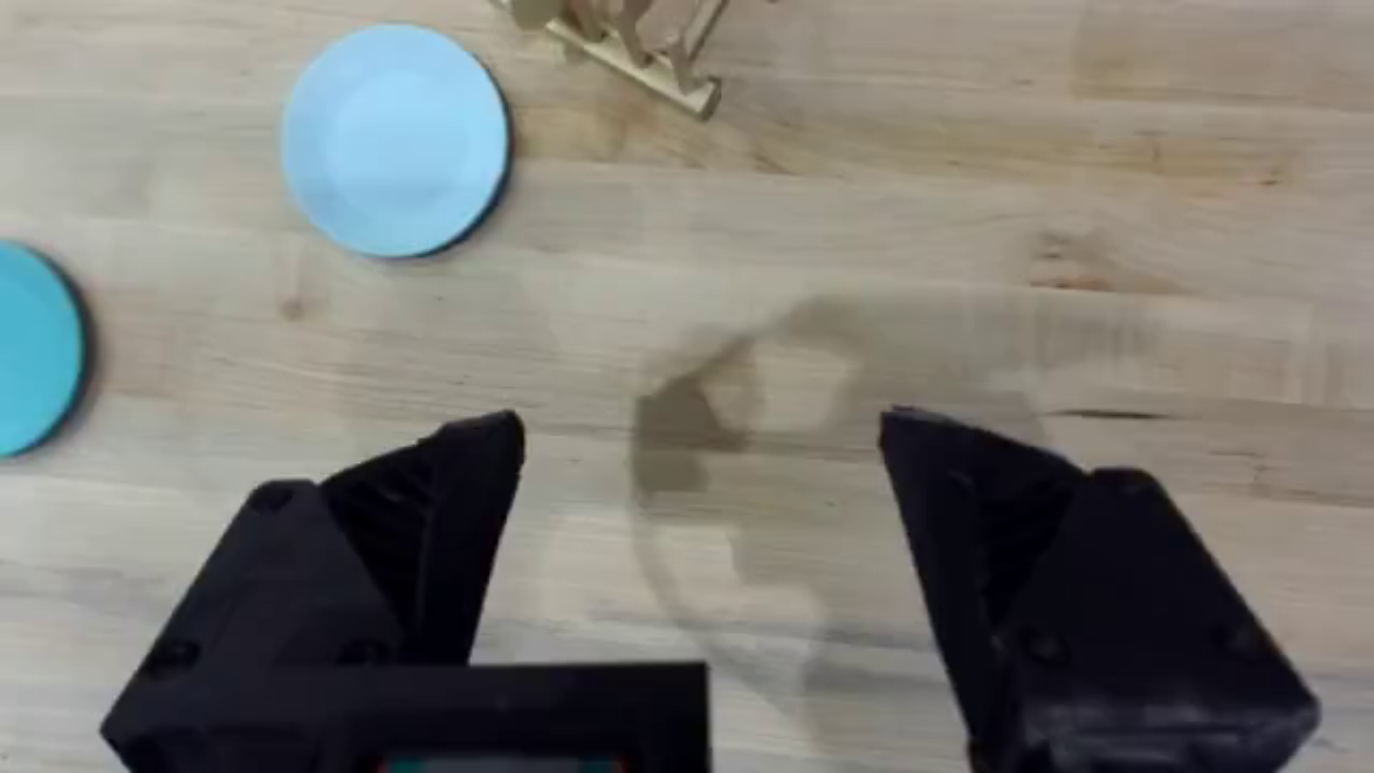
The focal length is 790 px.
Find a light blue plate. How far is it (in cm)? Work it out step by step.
Pixel: (393, 125)
Endpoints: (282, 141), (509, 141)
Size in pixels = 509 − 282 = 227 px
Actual size ≈ 11.6 cm
Distance from the camera = focal length × actual size / size in pixels = 790 × 11.6 / 227 = 40.4 cm
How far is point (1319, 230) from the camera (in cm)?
36.4
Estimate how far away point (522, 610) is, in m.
0.393
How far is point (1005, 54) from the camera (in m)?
0.374
